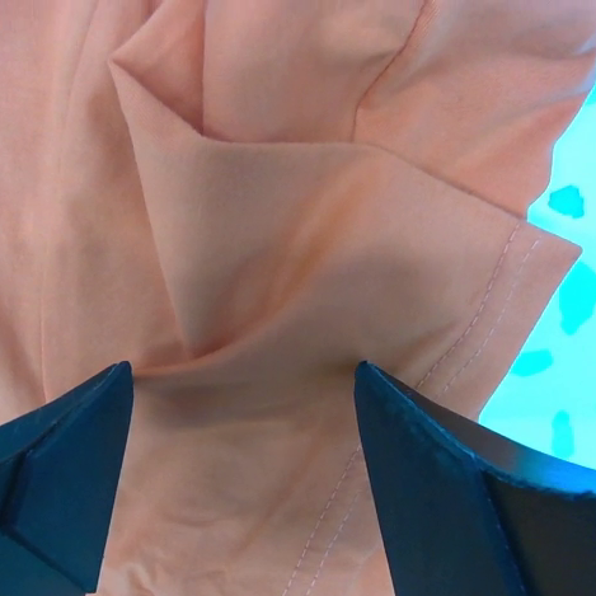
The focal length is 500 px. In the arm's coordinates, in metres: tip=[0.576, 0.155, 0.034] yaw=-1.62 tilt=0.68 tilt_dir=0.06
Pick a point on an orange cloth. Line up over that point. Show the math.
Orange cloth: pixel (243, 197)
Spot straight below the gripper: (241, 373)
Error right in the picture ~ 0.002 m
Error up in the picture ~ 0.050 m
Picture right, in the arm's axes = (cos(yaw), sin(yaw)) = (cos(-1.62), sin(-1.62)) = (-0.049, -0.999)
Picture up, in the arm's axes = (-sin(yaw), cos(yaw)) = (0.999, -0.049)
Move = error right * picture right + error up * picture up = 0.002 * (-0.049, -0.999) + 0.050 * (0.999, -0.049) = (0.050, -0.004) m
Target = tip + move = (0.576, 0.155) + (0.050, -0.004) = (0.626, 0.151) m
Length of the move = sqrt(0.050**2 + (-0.004)**2) = 0.050 m
Lined up already (within 0.02 m)? 0.050 >= 0.02, so no
